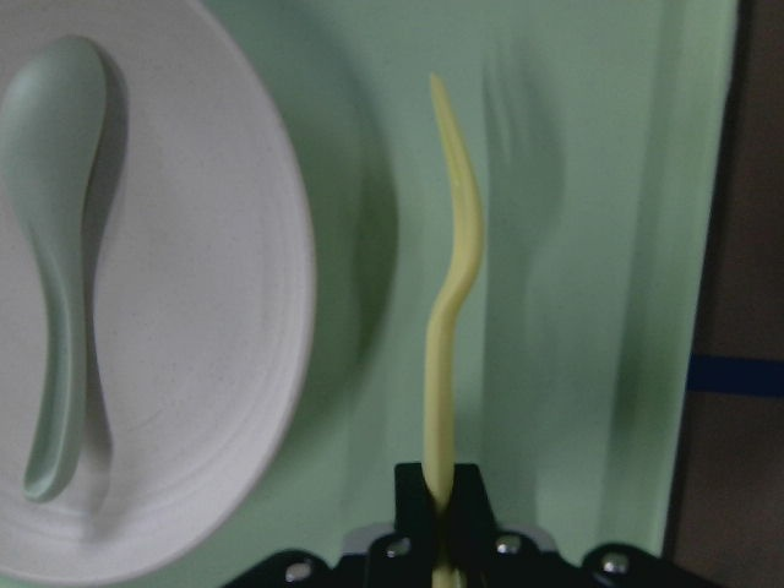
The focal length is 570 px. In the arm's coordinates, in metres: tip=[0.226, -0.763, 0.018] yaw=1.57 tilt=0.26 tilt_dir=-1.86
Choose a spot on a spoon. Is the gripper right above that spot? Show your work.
Spoon: at (53, 109)
Where the gripper would land: (442, 489)
Gap right in the image ~ -0.114 m
Gap up in the image ~ 0.117 m
Image right, in the arm's axes = (cos(yaw), sin(yaw)) = (cos(1.57), sin(1.57)) = (0.001, 1.000)
Image up, in the arm's axes = (-sin(yaw), cos(yaw)) = (-1.000, 0.001)
Move = gap right * image right + gap up * image up = -0.114 * (0.001, 1.000) + 0.117 * (-1.000, 0.001) = (-0.117, -0.114) m
Target = tip + move = (0.226, -0.763) + (-0.117, -0.114) = (0.109, -0.877) m
Length of the move = sqrt((-0.117)**2 + (-0.114)**2) = 0.163 m
Lined up (within 0.02 m)? 0.163 >= 0.02, so no
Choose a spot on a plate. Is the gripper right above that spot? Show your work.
Plate: at (200, 239)
Where the gripper would land: (442, 489)
Gap right in the image ~ -0.073 m
Gap up in the image ~ 0.076 m
Image right, in the arm's axes = (cos(yaw), sin(yaw)) = (cos(1.57), sin(1.57)) = (0.001, 1.000)
Image up, in the arm's axes = (-sin(yaw), cos(yaw)) = (-1.000, 0.001)
Move = gap right * image right + gap up * image up = -0.073 * (0.001, 1.000) + 0.076 * (-1.000, 0.001) = (-0.076, -0.073) m
Target = tip + move = (0.226, -0.763) + (-0.076, -0.073) = (0.150, -0.836) m
Length of the move = sqrt((-0.076)**2 + (-0.073)**2) = 0.105 m
Lined up (within 0.02 m)? 0.105 >= 0.02, so no
